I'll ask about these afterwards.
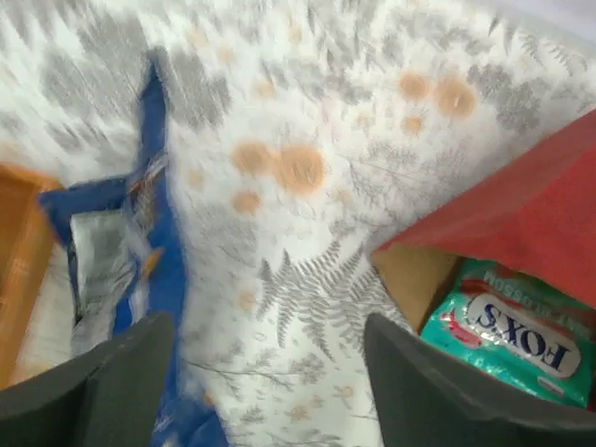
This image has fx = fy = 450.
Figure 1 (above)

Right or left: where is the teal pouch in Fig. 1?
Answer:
Right
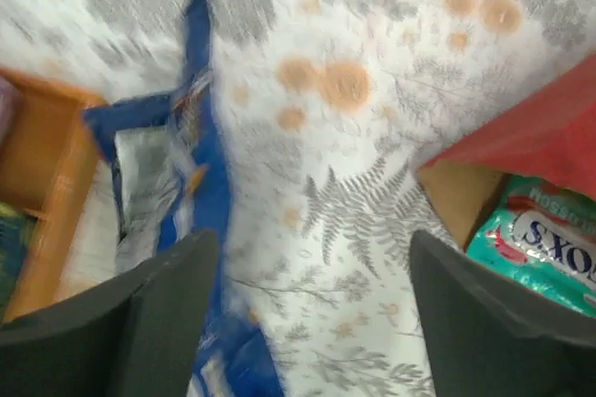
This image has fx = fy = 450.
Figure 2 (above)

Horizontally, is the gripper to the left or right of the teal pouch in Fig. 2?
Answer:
Left
